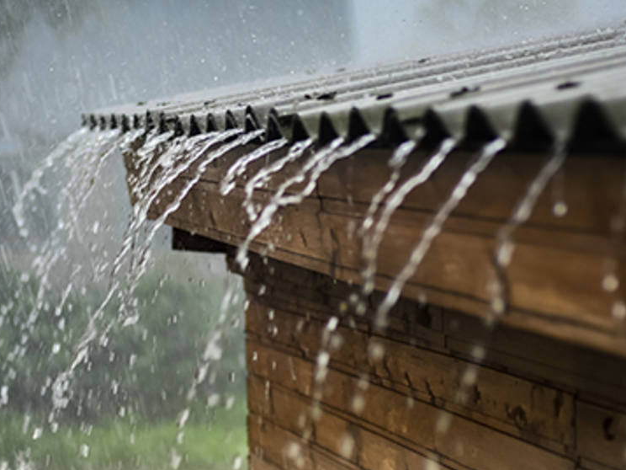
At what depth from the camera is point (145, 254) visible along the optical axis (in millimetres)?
3044

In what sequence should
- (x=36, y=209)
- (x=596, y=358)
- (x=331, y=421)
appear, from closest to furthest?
1. (x=596, y=358)
2. (x=331, y=421)
3. (x=36, y=209)

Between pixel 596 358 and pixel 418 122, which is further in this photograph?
pixel 596 358

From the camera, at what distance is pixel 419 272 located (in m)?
1.68

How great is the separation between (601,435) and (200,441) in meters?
14.8

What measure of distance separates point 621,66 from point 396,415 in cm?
144

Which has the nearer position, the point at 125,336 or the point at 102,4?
the point at 125,336

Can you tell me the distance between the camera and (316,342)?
321 cm

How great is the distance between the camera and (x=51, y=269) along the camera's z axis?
2041 cm

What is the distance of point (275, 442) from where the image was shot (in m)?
3.64

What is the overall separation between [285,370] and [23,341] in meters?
15.0

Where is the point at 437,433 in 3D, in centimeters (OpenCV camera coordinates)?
(36, 58, 258)

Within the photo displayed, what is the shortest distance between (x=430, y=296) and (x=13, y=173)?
813 inches

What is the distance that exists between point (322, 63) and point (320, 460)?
28.1 metres

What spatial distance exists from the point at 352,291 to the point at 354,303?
0.14 ft

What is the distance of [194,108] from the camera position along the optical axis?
3175 mm

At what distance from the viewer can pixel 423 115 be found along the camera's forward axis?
146 centimetres

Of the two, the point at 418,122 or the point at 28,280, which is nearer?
the point at 418,122

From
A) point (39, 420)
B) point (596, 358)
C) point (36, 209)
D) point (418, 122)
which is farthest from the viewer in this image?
point (36, 209)

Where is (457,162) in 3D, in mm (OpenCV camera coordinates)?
(250, -126, 1532)

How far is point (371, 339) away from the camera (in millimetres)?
2845

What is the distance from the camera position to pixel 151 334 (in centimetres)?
1857

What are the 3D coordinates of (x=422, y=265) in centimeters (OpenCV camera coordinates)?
(21, 6, 167)
